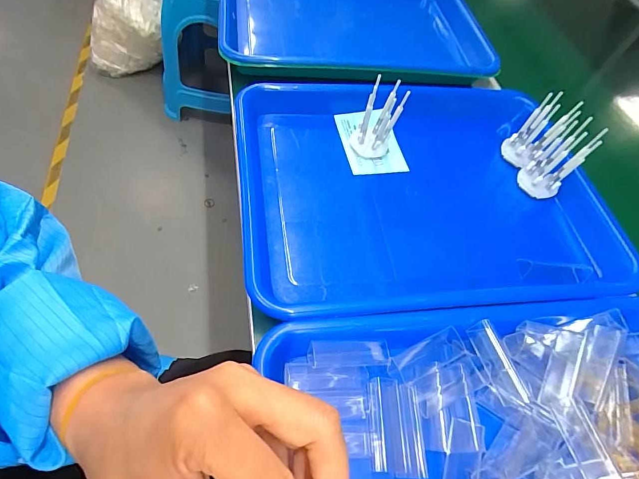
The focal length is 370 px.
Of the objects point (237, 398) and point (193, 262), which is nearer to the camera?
point (237, 398)

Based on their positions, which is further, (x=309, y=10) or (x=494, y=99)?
(x=309, y=10)

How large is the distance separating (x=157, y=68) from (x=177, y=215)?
2.327 feet

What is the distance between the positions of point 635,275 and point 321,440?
12.60 inches

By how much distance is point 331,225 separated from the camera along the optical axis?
0.329 meters

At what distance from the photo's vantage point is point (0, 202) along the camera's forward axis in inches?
10.74

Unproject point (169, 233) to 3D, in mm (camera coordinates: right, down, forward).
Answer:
(-495, -19, 1188)

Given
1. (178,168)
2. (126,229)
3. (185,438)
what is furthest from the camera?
(178,168)

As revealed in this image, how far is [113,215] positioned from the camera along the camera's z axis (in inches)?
47.77

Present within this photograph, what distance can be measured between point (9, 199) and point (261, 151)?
21.3 cm

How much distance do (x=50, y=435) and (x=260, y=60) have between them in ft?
1.206

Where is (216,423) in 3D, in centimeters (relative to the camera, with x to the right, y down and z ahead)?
(-3.8, 6.8, 13.5)

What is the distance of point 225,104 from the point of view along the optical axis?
136.1 cm

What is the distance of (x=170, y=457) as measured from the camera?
133 millimetres

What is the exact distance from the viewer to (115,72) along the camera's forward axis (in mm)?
1575

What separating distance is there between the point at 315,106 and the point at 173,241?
0.937 metres

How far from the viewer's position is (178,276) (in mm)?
1200

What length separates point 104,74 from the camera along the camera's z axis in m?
1.568

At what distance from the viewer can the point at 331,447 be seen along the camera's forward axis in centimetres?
14.8

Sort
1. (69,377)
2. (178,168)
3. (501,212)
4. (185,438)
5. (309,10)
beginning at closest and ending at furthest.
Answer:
1. (185,438)
2. (69,377)
3. (501,212)
4. (309,10)
5. (178,168)

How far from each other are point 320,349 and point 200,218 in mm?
1107

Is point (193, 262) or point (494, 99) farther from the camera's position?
point (193, 262)

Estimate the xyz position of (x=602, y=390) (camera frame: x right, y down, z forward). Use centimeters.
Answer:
(19.4, 10.4, 27.0)
